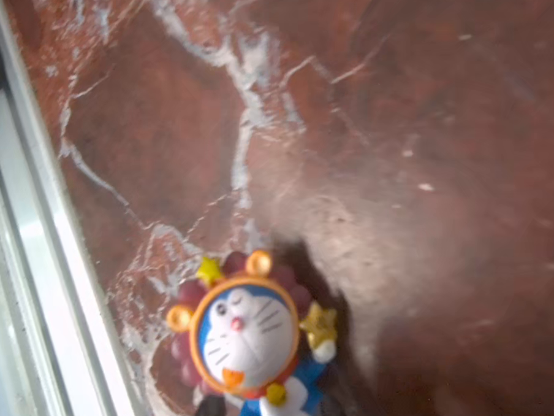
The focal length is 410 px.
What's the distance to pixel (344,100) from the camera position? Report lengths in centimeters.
11.2 cm.
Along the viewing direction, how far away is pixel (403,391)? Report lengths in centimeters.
10.9 cm.
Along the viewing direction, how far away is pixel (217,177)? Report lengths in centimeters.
13.7 cm.
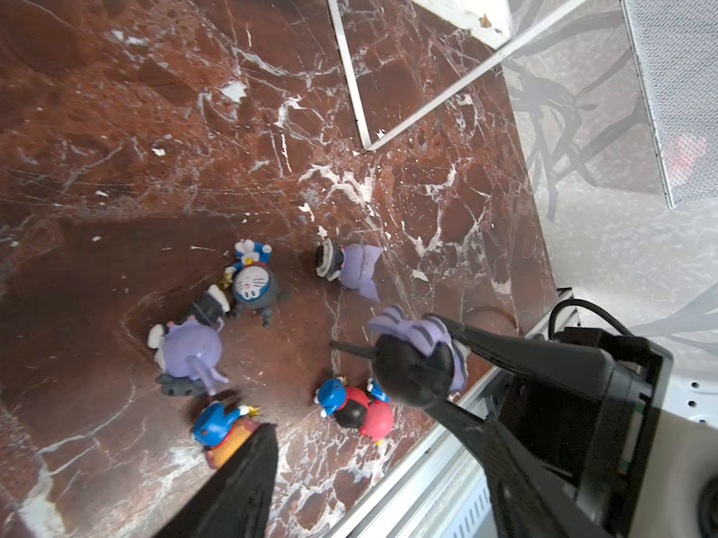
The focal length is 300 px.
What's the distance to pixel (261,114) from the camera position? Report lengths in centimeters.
26.1 cm.
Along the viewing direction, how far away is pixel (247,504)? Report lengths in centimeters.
7.7 cm.
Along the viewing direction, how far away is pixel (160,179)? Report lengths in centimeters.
21.1 cm.
